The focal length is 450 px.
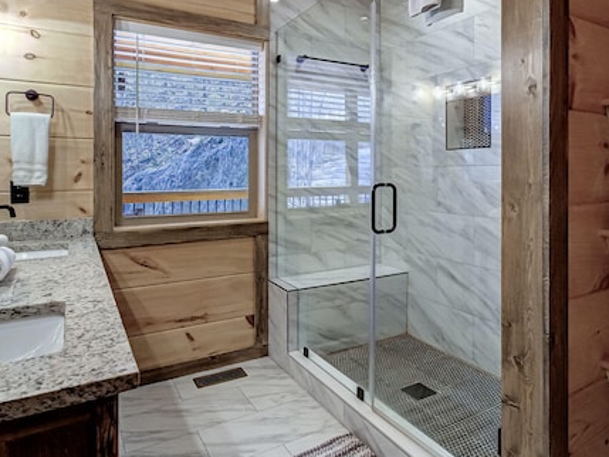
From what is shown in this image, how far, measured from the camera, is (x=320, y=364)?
101 inches

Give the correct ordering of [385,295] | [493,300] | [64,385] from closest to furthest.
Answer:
[64,385] < [493,300] < [385,295]

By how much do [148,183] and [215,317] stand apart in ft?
2.98

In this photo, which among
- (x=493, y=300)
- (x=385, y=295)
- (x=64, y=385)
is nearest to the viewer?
(x=64, y=385)

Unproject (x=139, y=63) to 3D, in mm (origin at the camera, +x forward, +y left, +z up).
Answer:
(2577, 933, 945)

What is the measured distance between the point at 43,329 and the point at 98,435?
0.61m

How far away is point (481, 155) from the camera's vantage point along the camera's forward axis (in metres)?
2.52

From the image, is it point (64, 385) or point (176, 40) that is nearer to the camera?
point (64, 385)

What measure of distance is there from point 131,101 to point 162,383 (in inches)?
64.0

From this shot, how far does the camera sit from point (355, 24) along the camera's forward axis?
115 inches

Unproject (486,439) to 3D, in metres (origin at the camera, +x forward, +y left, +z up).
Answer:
(1.91, -0.78, -0.90)

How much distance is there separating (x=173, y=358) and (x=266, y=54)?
1961mm

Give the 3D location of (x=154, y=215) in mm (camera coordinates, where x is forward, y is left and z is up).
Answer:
(2731, 892, 84)

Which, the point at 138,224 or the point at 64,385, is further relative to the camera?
the point at 138,224

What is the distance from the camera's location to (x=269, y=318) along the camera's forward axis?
9.85 ft

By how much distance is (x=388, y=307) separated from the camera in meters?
2.95

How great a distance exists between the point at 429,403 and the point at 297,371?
77 centimetres

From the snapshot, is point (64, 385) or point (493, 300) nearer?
point (64, 385)

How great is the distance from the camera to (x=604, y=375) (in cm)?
128

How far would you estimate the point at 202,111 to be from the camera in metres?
2.73

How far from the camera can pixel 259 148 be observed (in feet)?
9.74

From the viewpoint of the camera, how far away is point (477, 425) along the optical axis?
205 cm

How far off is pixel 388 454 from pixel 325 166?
5.97ft
